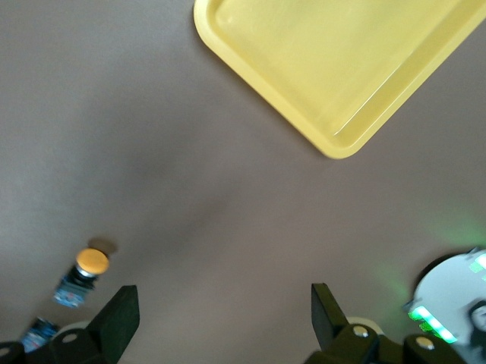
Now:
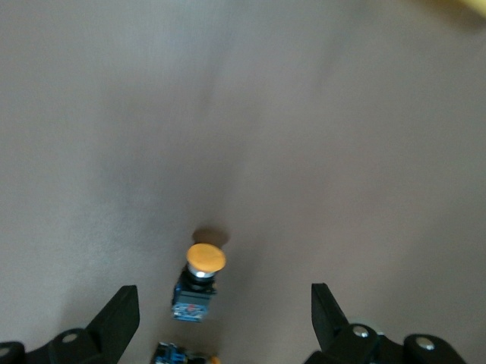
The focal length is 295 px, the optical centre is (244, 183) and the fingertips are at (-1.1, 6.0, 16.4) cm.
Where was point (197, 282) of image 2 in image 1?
[80, 278]
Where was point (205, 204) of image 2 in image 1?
[104, 221]
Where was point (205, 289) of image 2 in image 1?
[85, 284]
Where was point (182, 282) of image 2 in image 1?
[69, 275]
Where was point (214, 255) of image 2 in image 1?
[100, 261]
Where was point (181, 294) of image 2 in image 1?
[65, 284]
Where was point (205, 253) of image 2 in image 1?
[93, 258]
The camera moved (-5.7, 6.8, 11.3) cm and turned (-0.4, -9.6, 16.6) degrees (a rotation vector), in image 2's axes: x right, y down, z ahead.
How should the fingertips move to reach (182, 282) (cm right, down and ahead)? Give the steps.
Same point in image 1: (69, 275)
Lens distortion: small, but the parallax is too slight for a reliable depth
Depth ≈ 30.1 cm
Right of the camera = (x - centre x) · depth / focal length = (182 - 244) · 30.1 / 295 = -6.3 cm
Down from the camera = (y - centre y) · depth / focal length = (282 - 183) · 30.1 / 295 = 10.1 cm
From the fingertips = (right, down, depth) - fingertips = (-6.3, 10.1, 30.1) - (-1.1, 6.0, 16.4) = (-5.2, 4.1, 13.7) cm
Between the fingers? no
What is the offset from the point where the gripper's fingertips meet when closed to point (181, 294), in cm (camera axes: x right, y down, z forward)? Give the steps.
Same point in image 1: (65, 284)
Lens distortion: small, but the parallax is too slight for a reliable depth
Depth ≈ 29.2 cm
Right of the camera = (x - centre x) · depth / focal length = (181 - 244) · 29.2 / 295 = -6.2 cm
Down from the camera = (y - centre y) · depth / focal length = (294 - 183) · 29.2 / 295 = 11.0 cm
From the fingertips = (right, down, depth) - fingertips = (-6.2, 11.0, 29.2) - (-1.1, 6.0, 16.4) = (-5.1, 5.0, 12.8) cm
Between the fingers? no
